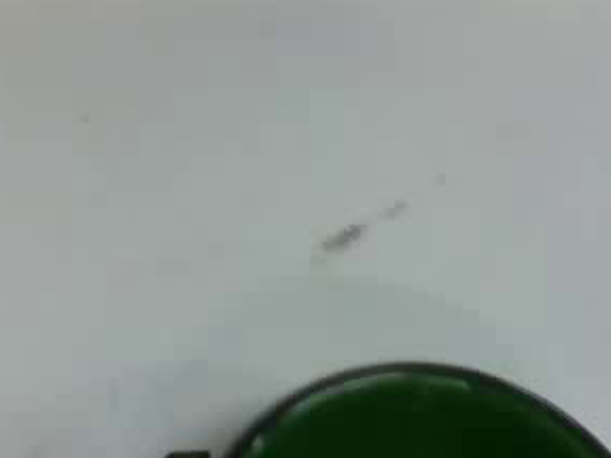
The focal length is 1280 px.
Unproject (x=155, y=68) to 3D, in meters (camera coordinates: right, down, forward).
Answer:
(-0.063, -0.068, 0.549)

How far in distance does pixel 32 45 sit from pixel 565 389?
0.861 ft

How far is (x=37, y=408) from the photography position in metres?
0.473

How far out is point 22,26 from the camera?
553 millimetres

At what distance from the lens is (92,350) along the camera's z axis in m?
0.486

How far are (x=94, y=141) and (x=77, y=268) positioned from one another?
0.192ft

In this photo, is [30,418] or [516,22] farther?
[516,22]

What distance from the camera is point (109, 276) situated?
1.644 ft

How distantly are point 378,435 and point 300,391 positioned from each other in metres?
0.033

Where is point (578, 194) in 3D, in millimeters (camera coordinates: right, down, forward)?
(115, -14, 547)

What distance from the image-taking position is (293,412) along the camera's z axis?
43.4cm

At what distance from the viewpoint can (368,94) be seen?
0.557 m

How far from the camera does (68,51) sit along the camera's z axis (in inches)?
21.60

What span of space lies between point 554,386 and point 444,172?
0.337 feet

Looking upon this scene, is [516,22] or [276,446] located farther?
[516,22]

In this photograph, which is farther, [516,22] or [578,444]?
[516,22]

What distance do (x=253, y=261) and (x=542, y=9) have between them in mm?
187

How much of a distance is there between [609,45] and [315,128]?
14.4 cm

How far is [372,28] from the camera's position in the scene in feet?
1.879

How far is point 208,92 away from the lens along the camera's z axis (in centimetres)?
54.7

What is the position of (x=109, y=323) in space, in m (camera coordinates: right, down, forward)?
(-0.076, 0.036, 0.492)
